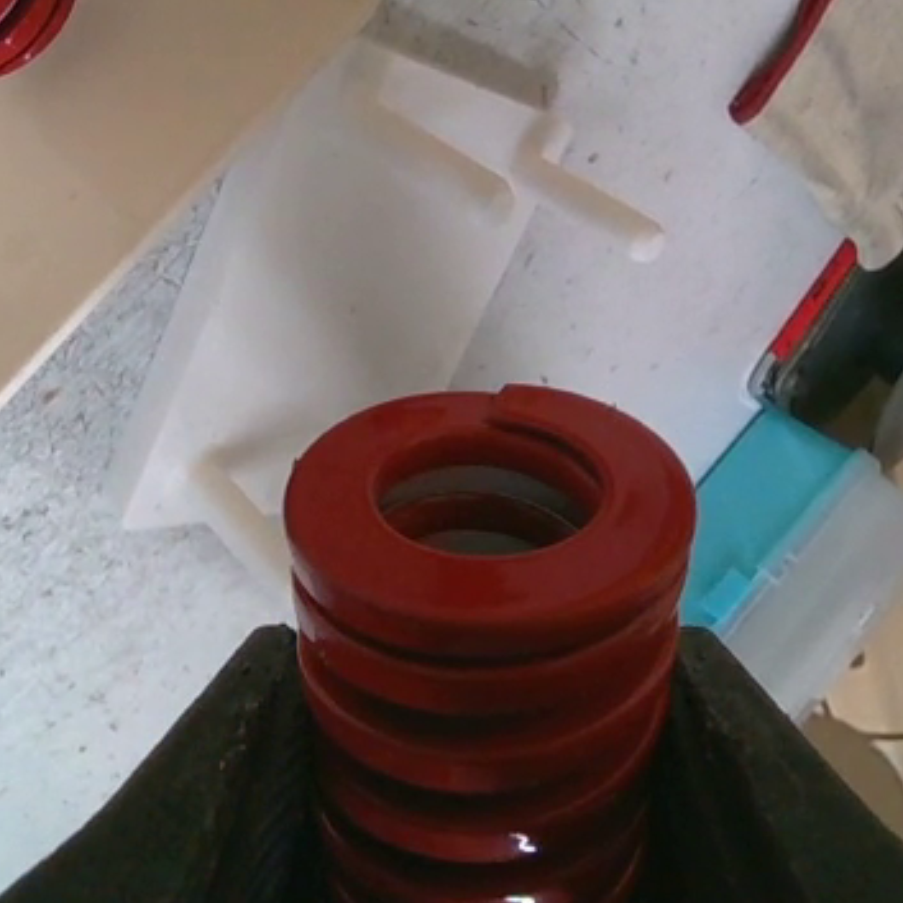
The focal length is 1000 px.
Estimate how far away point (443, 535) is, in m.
0.092
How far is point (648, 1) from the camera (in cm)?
36.4
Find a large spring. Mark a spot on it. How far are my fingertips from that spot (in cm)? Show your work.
Where the fingertips would meet: pixel (494, 682), depth: about 9.5 cm
Large spring: pixel (456, 786), depth: about 7.2 cm
Ahead = object depth - fingertip depth = 7.2 - 9.5 = -2.3 cm
Right of the fingertips: about -0.3 cm
Down from the fingertips: about -0.1 cm
Straight-line distance = sqrt(ahead^2 + right^2 + down^2) = sqrt((-2.3)^2 + (-0.3)^2 + (-0.1)^2) = 2.3 cm
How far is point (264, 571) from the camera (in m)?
0.278
